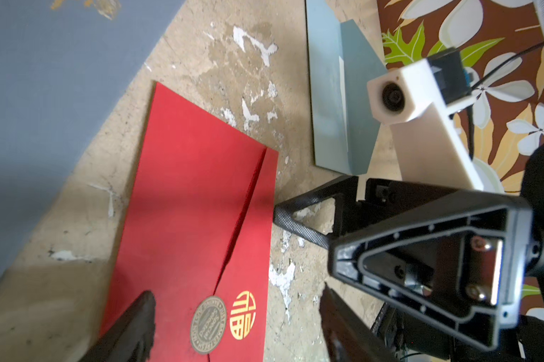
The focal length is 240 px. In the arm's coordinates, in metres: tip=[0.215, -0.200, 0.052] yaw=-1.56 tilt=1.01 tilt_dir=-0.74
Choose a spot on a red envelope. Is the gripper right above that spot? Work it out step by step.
Red envelope: pixel (197, 229)
Where the gripper would land: (183, 285)
Gap right in the image ≈ 0.007 m
Gap up in the image ≈ 0.027 m
Image right, in the arm's axes = (cos(yaw), sin(yaw)) = (cos(-1.56), sin(-1.56)) = (0.011, -1.000)
Image up, in the arm's axes = (-sin(yaw), cos(yaw)) = (1.000, 0.011)
Move = gap right × image right + gap up × image up = 0.007 × (0.011, -1.000) + 0.027 × (1.000, 0.011) = (0.027, -0.007) m
Target = tip + move = (0.215, -0.200) + (0.027, -0.007) = (0.242, -0.207) m
Length of the move = √(0.027² + (-0.007)²) = 0.028 m
Lined up (within 0.02 m)? 0.028 ≥ 0.02, so no
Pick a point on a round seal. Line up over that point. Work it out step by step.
Round seal: pixel (209, 320)
Where the gripper would land: (183, 285)
Gap right in the image ≈ 0.018 m
Gap up in the image ≈ -0.019 m
Image right, in the arm's axes = (cos(yaw), sin(yaw)) = (cos(-1.56), sin(-1.56)) = (0.011, -1.000)
Image up, in the arm's axes = (-sin(yaw), cos(yaw)) = (1.000, 0.011)
Move = gap right × image right + gap up × image up = 0.018 × (0.011, -1.000) + (-0.019) × (1.000, 0.011) = (-0.019, -0.018) m
Target = tip + move = (0.215, -0.200) + (-0.019, -0.018) = (0.196, -0.218) m
Length of the move = √((-0.019)² + (-0.018)²) = 0.026 m
Lined up to begin with (within 0.02 m)? 0.026 ≥ 0.02, so no
